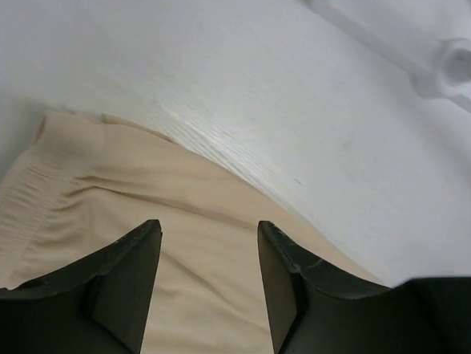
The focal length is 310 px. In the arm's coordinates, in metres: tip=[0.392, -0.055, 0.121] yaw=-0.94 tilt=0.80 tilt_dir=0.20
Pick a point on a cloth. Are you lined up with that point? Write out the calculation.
Cloth: at (92, 178)
Where the gripper would land if lowered vertically: (163, 191)
Error right in the picture ≈ -0.051 m
Error up in the picture ≈ 0.013 m
Picture right, in the arm's axes = (cos(yaw), sin(yaw)) = (cos(-0.94), sin(-0.94)) = (0.590, -0.808)
Picture up, in the arm's axes = (-sin(yaw), cos(yaw)) = (0.808, 0.590)
Move = error right × picture right + error up × picture up = -0.051 × (0.590, -0.808) + 0.013 × (0.808, 0.590) = (-0.020, 0.049) m
New position = tip + move = (0.392, -0.055) + (-0.020, 0.049) = (0.372, -0.006) m
Distance to move = √((-0.020)² + 0.049²) = 0.053 m
Lined up (within 0.02 m)? 0.053 ≥ 0.02, so no
